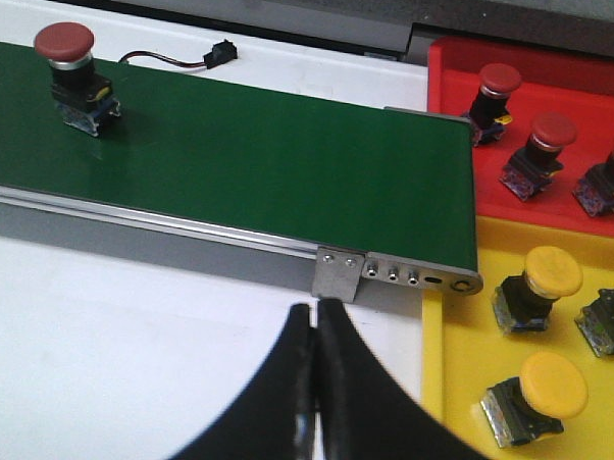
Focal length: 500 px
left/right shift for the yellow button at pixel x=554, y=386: 0.132 m right
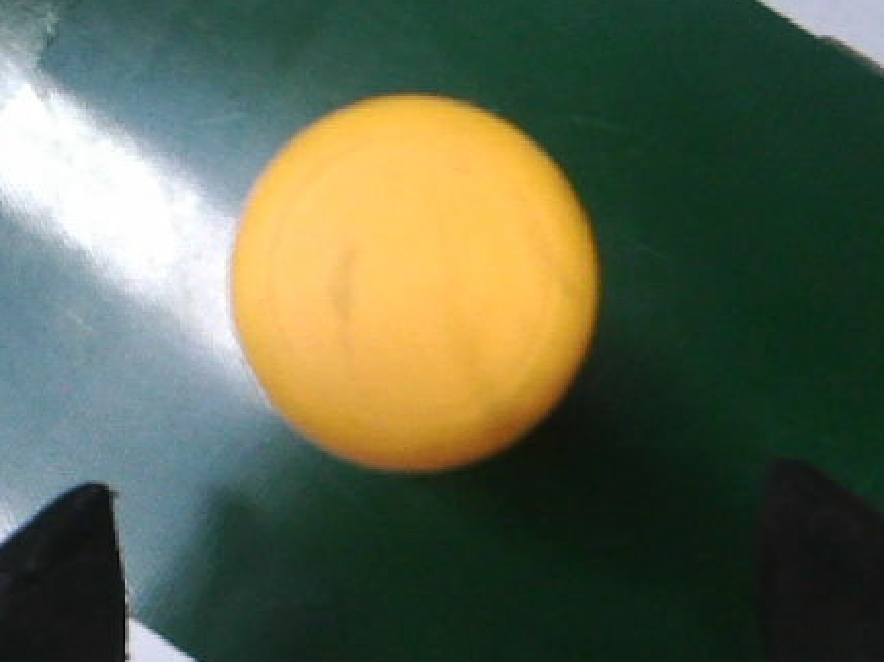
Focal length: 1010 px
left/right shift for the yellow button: 0.004 m left
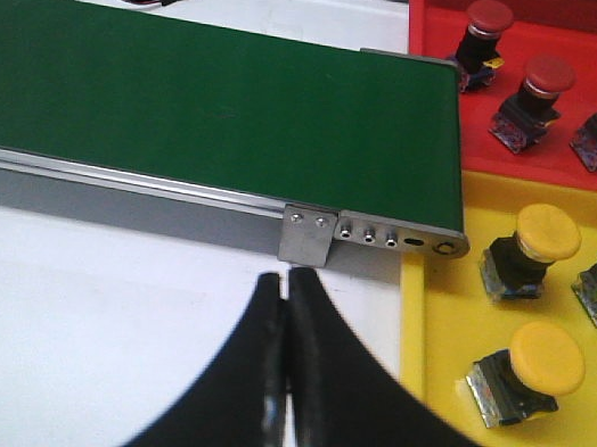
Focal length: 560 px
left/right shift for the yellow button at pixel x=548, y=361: 0.131 m right
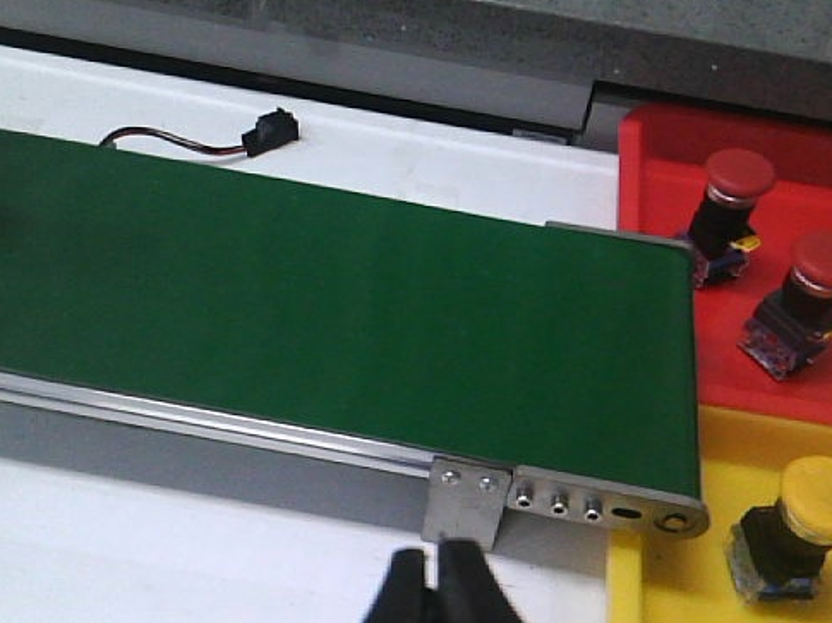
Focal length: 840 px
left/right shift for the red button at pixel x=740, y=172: 0.164 m right
